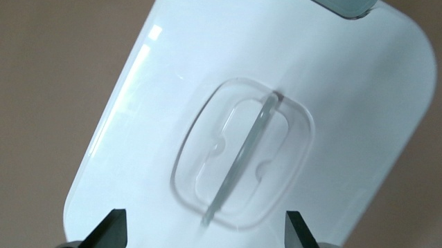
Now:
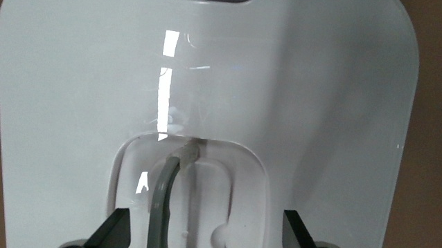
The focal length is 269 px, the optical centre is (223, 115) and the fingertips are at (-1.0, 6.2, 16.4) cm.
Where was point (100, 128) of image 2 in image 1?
[217, 60]
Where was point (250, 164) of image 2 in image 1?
[303, 124]
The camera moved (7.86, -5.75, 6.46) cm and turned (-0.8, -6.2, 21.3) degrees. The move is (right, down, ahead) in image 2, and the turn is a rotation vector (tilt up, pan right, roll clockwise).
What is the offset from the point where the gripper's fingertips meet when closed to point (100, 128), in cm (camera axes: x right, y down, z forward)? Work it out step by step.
Match in image 1: (217, 60)
Lens distortion: small
Without the rotation = (217, 60) rotated by (0.8, 6.2, -21.3) degrees = (225, 57)
Disparity in x = 225 − 100 = 125 px
Pixels from centre = 225 − 223 = 2 px
Depth = (focal length × move right − pixels from centre × move ahead) ÷ disparity = (269 × 7.86 − 2 × 6.46) ÷ 125 = (2114.34 − 12.92) ÷ 125 = 2101.42 ÷ 125 = 16.8 cm
Right of the camera = (x − centre x) × depth ÷ focal length = (100 − 223) × 16.8 ÷ 269 = -7.7 cm
Down from the camera = (y − centre y) × depth ÷ focal length = (128 − 115) × 16.8 ÷ 269 = 0.8 cm
From the fingertips = (right, down, depth) − fingertips = (-7.7, 0.8, 16.8) − (-1.0, 6.2, 16.4) = (-6.7, -5.4, 0.4) cm
Would the fingertips close on that exact spot? no
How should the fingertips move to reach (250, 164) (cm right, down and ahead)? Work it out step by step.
Match in image 1: (303, 124)
Lens distortion: small
Without the rotation = (303, 124) rotated by (0.8, 6.2, -21.3) degrees = (332, 84)
Disparity in x = 332 − 250 = 82 px
Pixels from centre = 332 − 223 = 109 px
Depth = (focal length × move right − pixels from centre × move ahead) ÷ disparity = (269 × 7.86 − 109 × 6.46) ÷ 82 = (2114.34 − 704.14) ÷ 82 = 1410.2 ÷ 82 = 17.2 cm
Right of the camera = (x − centre x) × depth ÷ focal length = (250 − 223) × 17.2 ÷ 269 = 1.7 cm
Down from the camera = (y − centre y) × depth ÷ focal length = (164 − 115) × 17.2 ÷ 269 = 3.1 cm
From the fingertips = (right, down, depth) − fingertips = (1.7, 3.1, 17.2) − (-1.0, 6.2, 16.4) = (2.7, -3.1, 0.8) cm
Would the fingertips close on that exact spot? no
